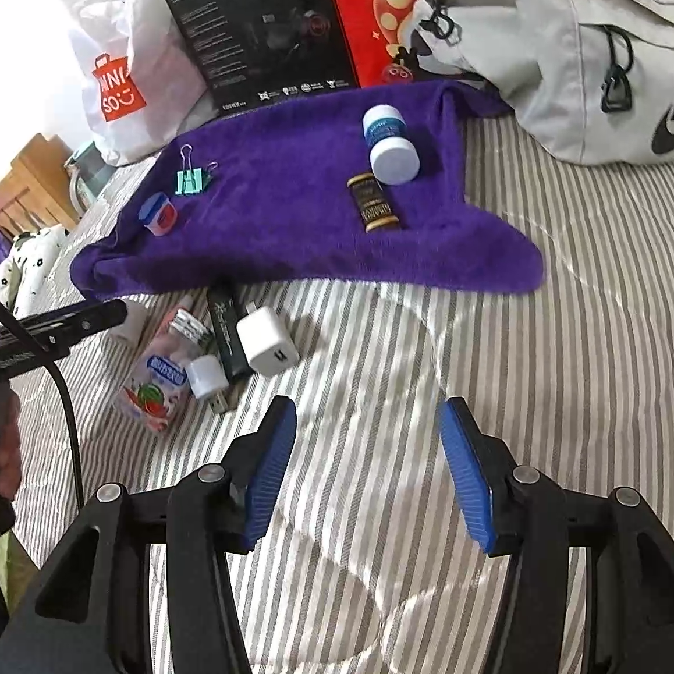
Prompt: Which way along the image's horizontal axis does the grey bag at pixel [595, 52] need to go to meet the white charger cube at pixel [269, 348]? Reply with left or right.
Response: left

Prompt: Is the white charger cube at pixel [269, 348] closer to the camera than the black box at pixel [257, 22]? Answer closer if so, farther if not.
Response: closer

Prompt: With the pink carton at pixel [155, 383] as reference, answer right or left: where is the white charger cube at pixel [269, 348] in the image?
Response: right

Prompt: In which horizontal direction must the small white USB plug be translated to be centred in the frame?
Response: right

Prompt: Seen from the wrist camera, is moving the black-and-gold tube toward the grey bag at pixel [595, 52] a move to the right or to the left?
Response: right

